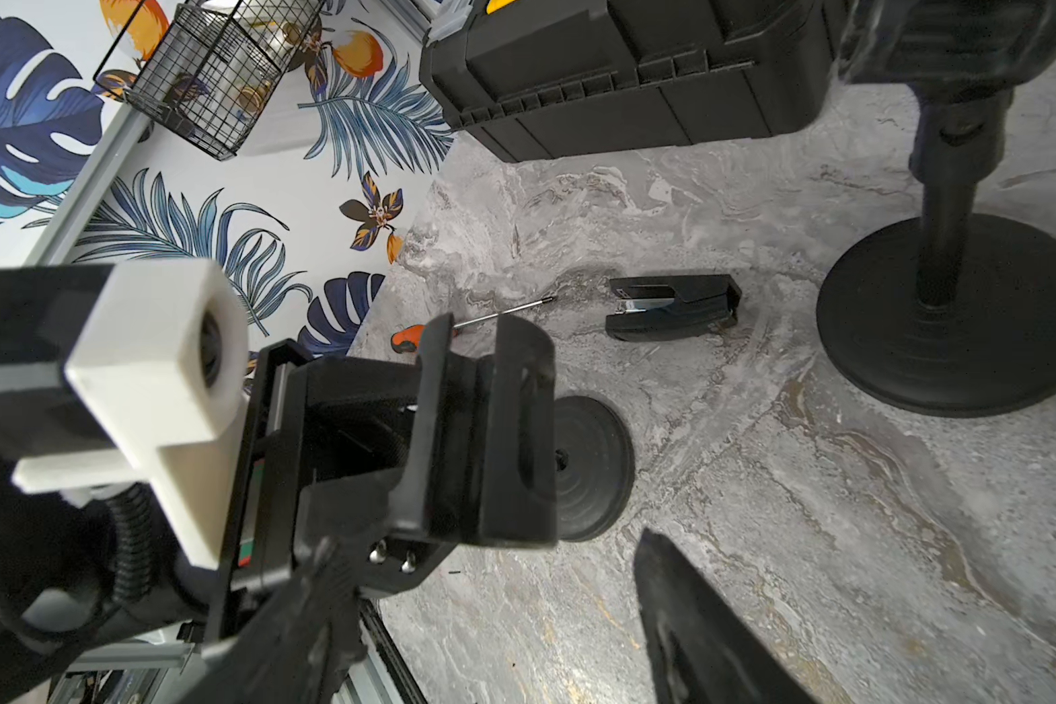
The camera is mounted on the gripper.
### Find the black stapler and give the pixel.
x=676, y=308

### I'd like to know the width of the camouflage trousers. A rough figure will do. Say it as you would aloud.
no camouflage trousers visible

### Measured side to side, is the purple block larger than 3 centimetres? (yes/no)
not in frame

